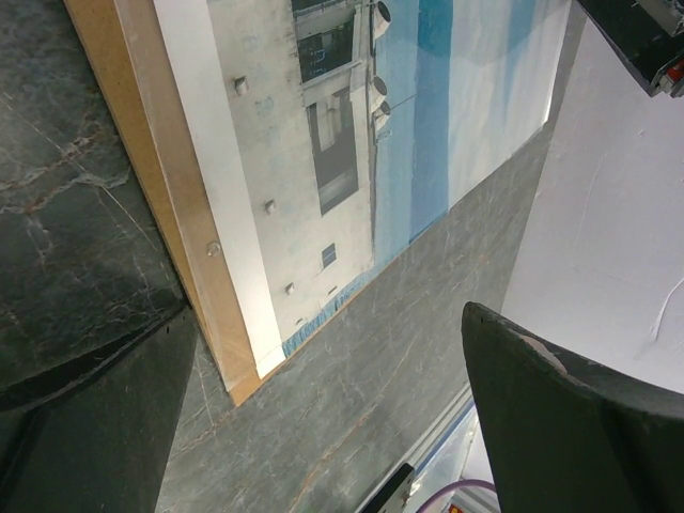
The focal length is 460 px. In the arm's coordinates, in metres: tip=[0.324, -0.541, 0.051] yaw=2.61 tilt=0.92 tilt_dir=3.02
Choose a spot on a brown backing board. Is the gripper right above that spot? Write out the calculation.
Brown backing board: at (109, 20)
Going straight down, the gripper lands at: (258, 280)
Offset right in the picture ≈ -0.034 m
Offset up in the picture ≈ 0.086 m
Picture right, in the arm's axes = (cos(yaw), sin(yaw)) = (cos(2.61), sin(2.61)) = (-0.862, 0.507)
Picture up, in the arm's axes = (-sin(yaw), cos(yaw)) = (-0.507, -0.862)
Move = offset right × picture right + offset up × picture up = -0.034 × (-0.862, 0.507) + 0.086 × (-0.507, -0.862) = (-0.014, -0.091) m
New position = tip + move = (0.324, -0.541) + (-0.014, -0.091) = (0.310, -0.632) m
Distance to move = √((-0.014)² + (-0.091)²) = 0.092 m
Lined up (within 0.02 m)? 0.092 ≥ 0.02, so no
